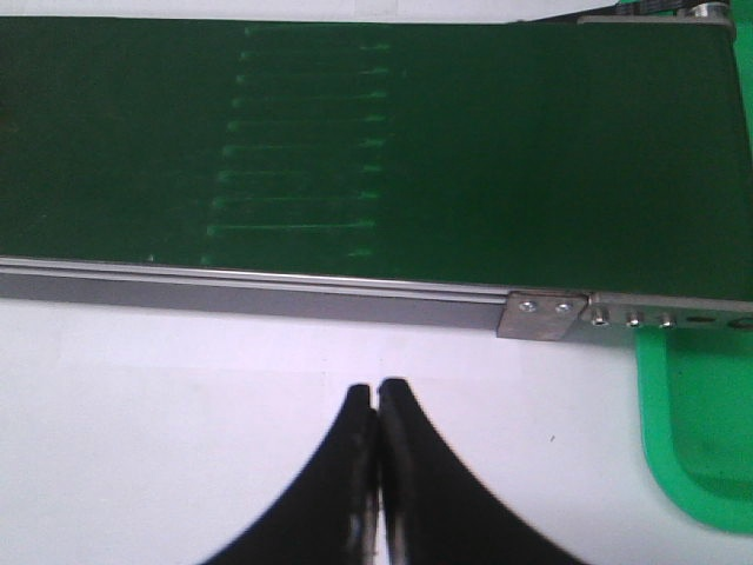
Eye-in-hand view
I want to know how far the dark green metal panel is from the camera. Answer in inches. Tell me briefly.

I'd say 10.9 inches.

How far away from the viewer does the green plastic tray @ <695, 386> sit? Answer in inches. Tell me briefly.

Somewhere near 11.9 inches.

